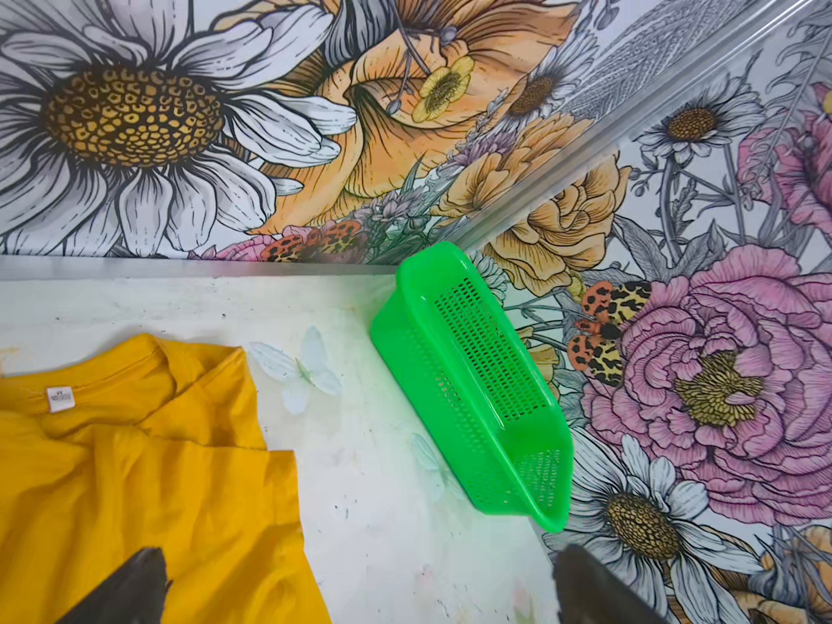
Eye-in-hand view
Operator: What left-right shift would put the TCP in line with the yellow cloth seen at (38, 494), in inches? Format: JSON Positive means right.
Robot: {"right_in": -7.6}
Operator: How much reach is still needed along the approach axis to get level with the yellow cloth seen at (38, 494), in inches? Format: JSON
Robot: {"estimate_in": 4.7}
